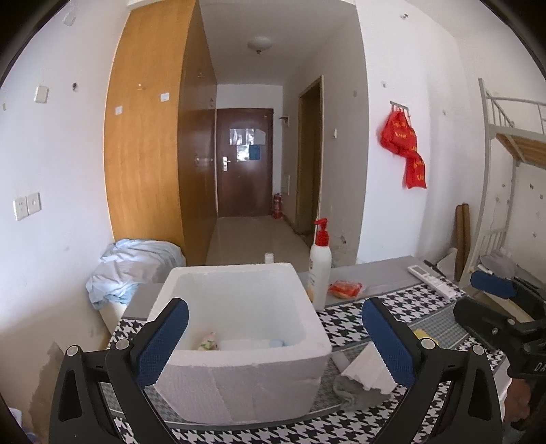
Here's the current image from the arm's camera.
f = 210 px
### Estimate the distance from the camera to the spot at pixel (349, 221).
1.55 meters

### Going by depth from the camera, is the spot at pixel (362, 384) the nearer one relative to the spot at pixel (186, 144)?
yes

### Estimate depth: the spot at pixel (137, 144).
1.02 meters

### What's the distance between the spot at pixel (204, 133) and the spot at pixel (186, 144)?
0.98 meters

